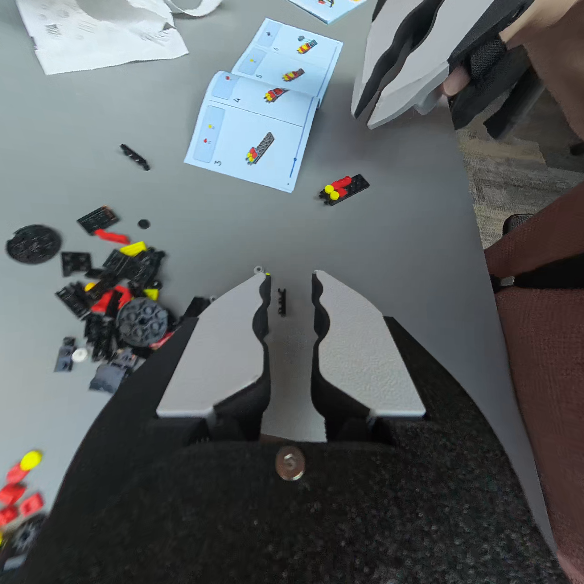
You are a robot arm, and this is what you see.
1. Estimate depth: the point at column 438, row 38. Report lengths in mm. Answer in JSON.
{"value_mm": 159}
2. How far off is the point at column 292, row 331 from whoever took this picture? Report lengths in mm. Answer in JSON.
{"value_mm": 187}
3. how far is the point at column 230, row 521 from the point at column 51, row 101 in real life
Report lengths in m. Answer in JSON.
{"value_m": 0.359}
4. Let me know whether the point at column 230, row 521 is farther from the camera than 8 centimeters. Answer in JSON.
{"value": false}
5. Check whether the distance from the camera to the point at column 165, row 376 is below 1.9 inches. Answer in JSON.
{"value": false}
